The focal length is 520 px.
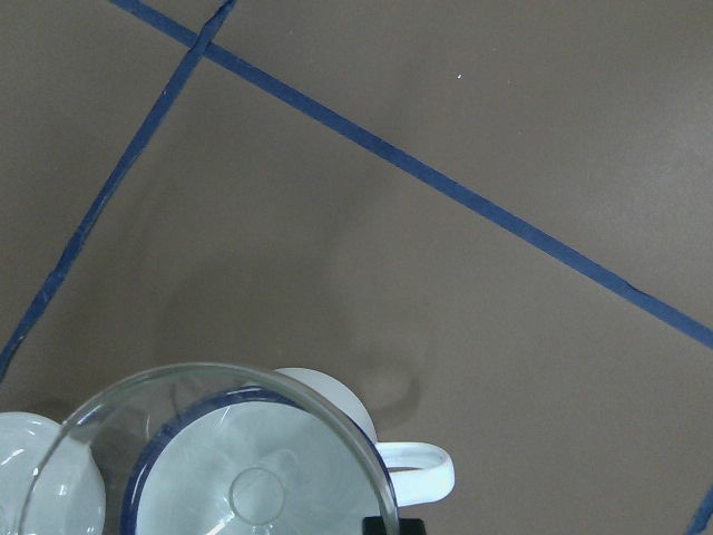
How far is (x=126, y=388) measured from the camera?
22.1 cm

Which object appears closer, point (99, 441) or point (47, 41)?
point (99, 441)

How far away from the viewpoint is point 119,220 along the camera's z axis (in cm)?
31.6

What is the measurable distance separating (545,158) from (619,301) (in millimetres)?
95

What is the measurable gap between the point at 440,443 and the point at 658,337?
142mm

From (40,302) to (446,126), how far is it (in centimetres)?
26.9

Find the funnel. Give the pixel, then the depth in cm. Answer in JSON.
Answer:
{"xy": [256, 490], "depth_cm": 20.5}

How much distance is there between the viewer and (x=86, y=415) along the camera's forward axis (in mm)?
220

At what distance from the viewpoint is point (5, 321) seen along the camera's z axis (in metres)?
0.315

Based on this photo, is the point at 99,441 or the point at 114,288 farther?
the point at 114,288

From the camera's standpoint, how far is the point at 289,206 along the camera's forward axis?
31.3 cm

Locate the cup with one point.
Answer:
(418, 467)

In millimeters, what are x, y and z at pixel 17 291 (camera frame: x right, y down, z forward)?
(-208, 13, 316)

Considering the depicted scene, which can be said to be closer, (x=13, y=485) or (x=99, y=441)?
(x=99, y=441)

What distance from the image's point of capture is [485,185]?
0.310m

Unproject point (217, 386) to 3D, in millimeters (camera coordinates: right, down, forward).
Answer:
(-56, 47, 210)

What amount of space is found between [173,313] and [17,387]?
0.106 m

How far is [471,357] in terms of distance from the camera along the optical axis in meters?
0.305

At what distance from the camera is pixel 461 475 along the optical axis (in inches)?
11.93
